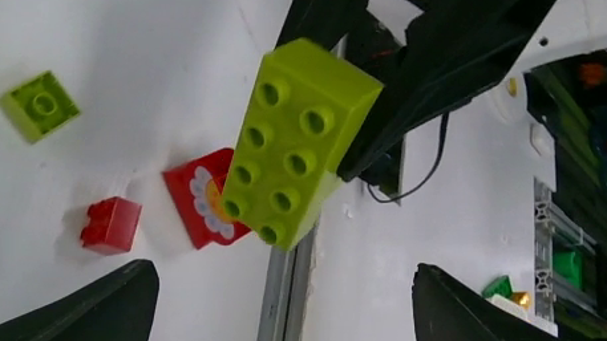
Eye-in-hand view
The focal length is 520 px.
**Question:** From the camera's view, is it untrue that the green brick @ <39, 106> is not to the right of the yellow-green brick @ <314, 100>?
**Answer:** no

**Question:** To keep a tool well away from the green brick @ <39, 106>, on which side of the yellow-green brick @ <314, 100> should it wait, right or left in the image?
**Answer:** right

